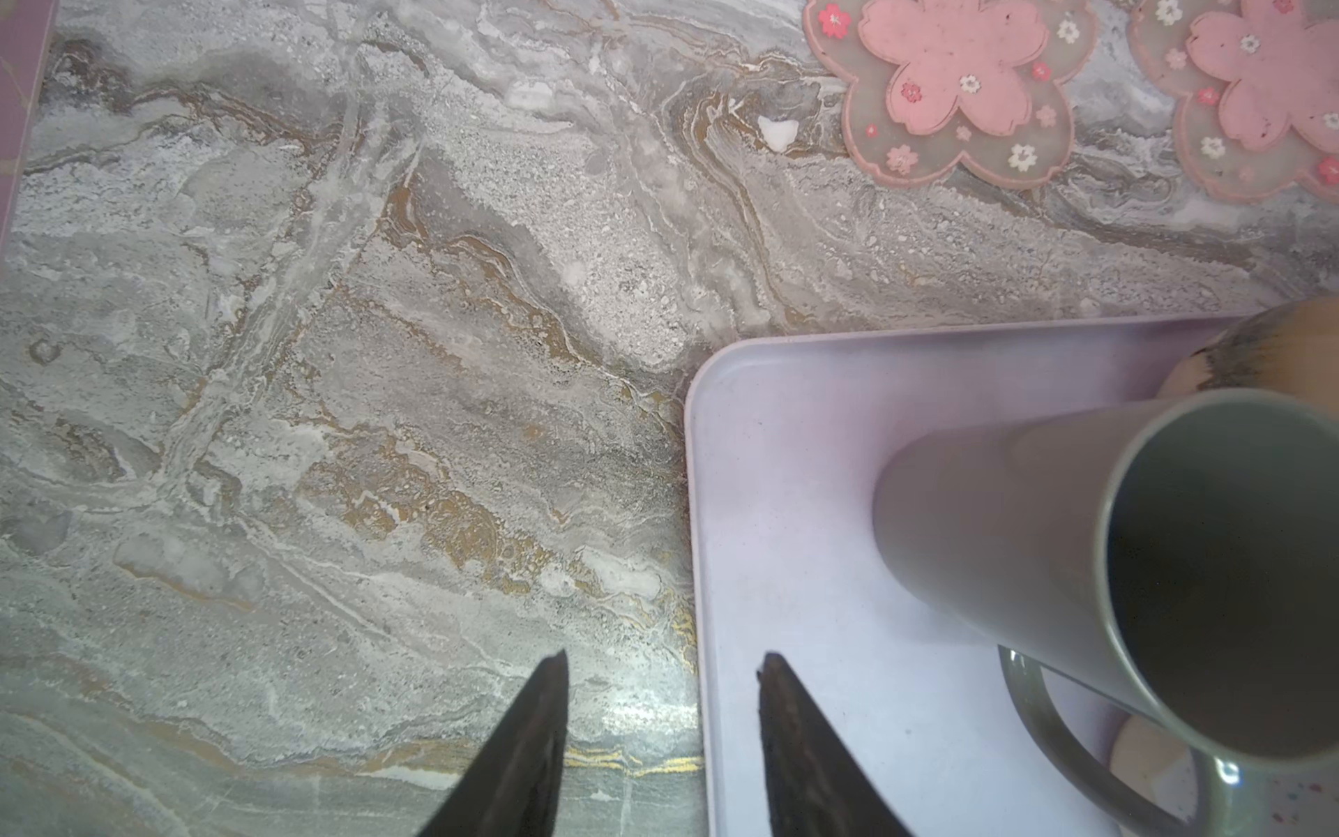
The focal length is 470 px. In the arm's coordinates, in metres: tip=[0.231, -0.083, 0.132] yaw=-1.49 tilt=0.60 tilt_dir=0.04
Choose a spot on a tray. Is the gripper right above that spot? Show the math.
Tray: pixel (802, 411)
Going straight down, the gripper lands at: (652, 565)
Gap right in the image ≈ 0.072 m
Gap up in the image ≈ 0.066 m
Image right, in the arm's axes = (cos(yaw), sin(yaw)) = (cos(-1.49), sin(-1.49)) = (0.081, -0.997)
Image up, in the arm's axes = (-sin(yaw), cos(yaw)) = (0.997, 0.081)
Move = gap right · image right + gap up · image up = 0.072 · (0.081, -0.997) + 0.066 · (0.997, 0.081) = (0.072, -0.066) m
Goal = tip + move = (0.231, -0.083) + (0.072, -0.066) = (0.303, -0.149) m
Length of the move = √(0.072² + (-0.066)²) = 0.098 m
Lined up (within 0.02 m)? 0.098 ≥ 0.02, so no
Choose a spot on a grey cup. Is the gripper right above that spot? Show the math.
Grey cup: pixel (1127, 536)
Going straight down, the gripper lands at: (652, 565)
Gap right in the image ≈ 0.174 m
Gap up in the image ≈ 0.017 m
Image right, in the arm's axes = (cos(yaw), sin(yaw)) = (cos(-1.49), sin(-1.49)) = (0.081, -0.997)
Image up, in the arm's axes = (-sin(yaw), cos(yaw)) = (0.997, 0.081)
Move = gap right · image right + gap up · image up = 0.174 · (0.081, -0.997) + 0.017 · (0.997, 0.081) = (0.031, -0.172) m
Goal = tip + move = (0.231, -0.083) + (0.031, -0.172) = (0.262, -0.255) m
Length of the move = √(0.031² + (-0.172)²) = 0.175 m
Lined up (within 0.02 m)? 0.175 ≥ 0.02, so no
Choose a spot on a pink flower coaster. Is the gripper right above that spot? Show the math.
Pink flower coaster: pixel (955, 71)
Going straight down, the gripper lands at: (652, 565)
Gap right in the image ≈ 0.160 m
Gap up in the image ≈ 0.235 m
Image right, in the arm's axes = (cos(yaw), sin(yaw)) = (cos(-1.49), sin(-1.49)) = (0.081, -0.997)
Image up, in the arm's axes = (-sin(yaw), cos(yaw)) = (0.997, 0.081)
Move = gap right · image right + gap up · image up = 0.160 · (0.081, -0.997) + 0.235 · (0.997, 0.081) = (0.247, -0.140) m
Goal = tip + move = (0.231, -0.083) + (0.247, -0.140) = (0.478, -0.223) m
Length of the move = √(0.247² + (-0.140)²) = 0.284 m
Lined up (within 0.02 m)? 0.284 ≥ 0.02, so no
